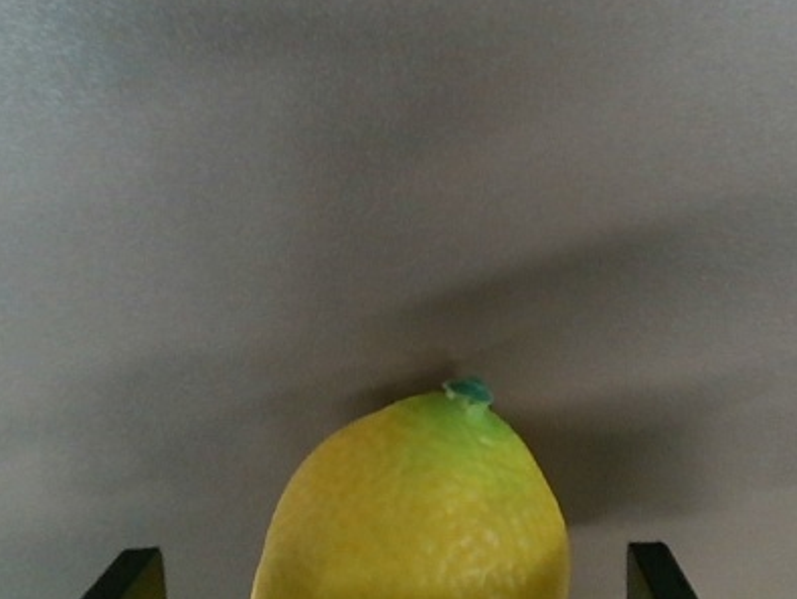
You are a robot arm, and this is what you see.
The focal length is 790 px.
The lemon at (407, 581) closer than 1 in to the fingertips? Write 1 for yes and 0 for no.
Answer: 0
